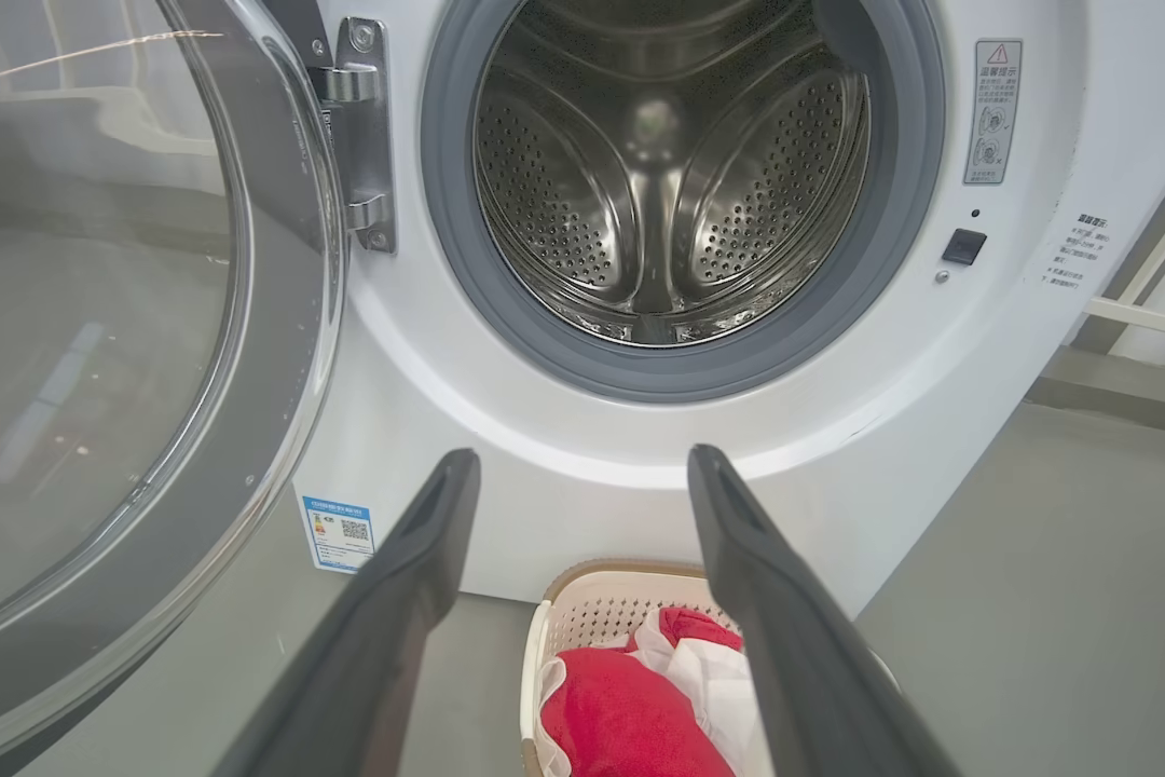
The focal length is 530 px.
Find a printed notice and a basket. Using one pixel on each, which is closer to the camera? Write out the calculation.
Printed notice: pixel (996, 52), depth ≈ 31.3 cm
Basket: pixel (598, 602), depth ≈ 53.2 cm
Compare the depths: 31.3 < 53.2
Closer: printed notice
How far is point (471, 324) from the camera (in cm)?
45.0
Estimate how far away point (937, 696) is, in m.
0.597
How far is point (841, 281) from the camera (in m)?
0.401
